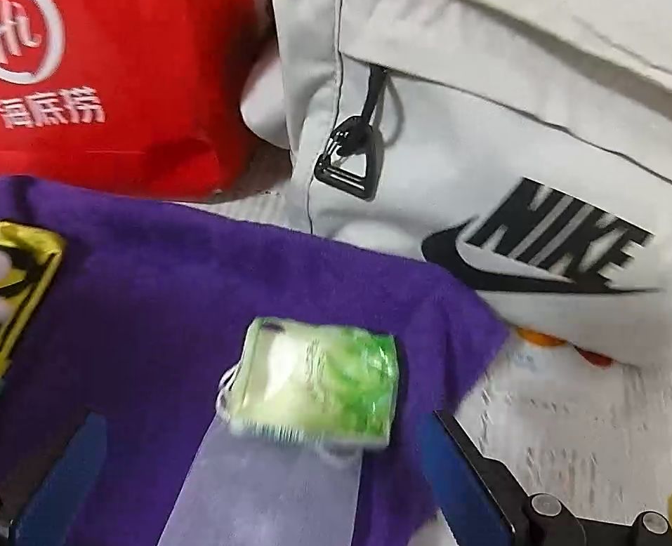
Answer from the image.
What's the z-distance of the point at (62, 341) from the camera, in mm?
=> ~220 mm
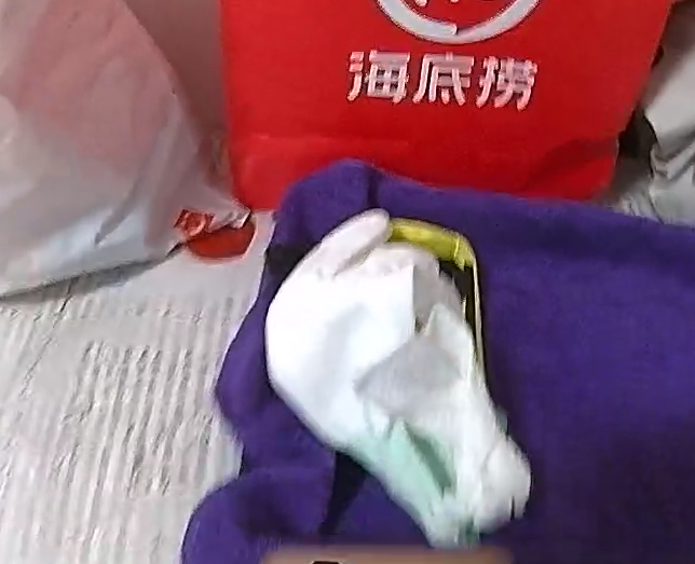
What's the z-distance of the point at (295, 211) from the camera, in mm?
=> ~334 mm
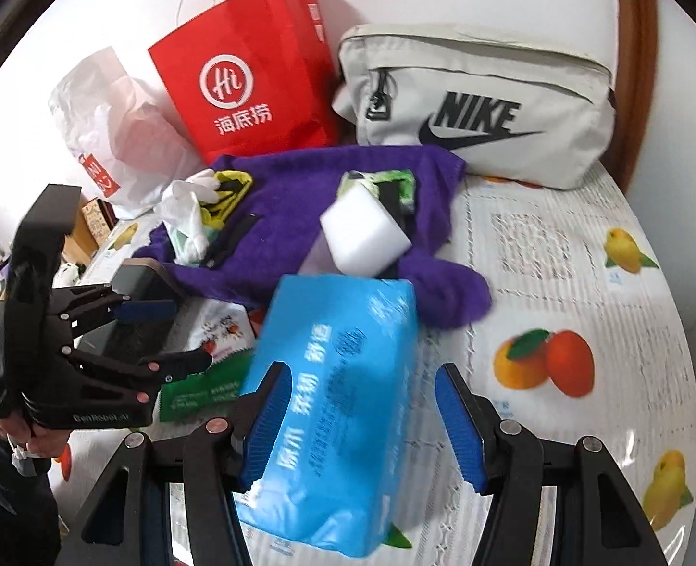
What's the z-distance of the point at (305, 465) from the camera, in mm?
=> ~117 mm
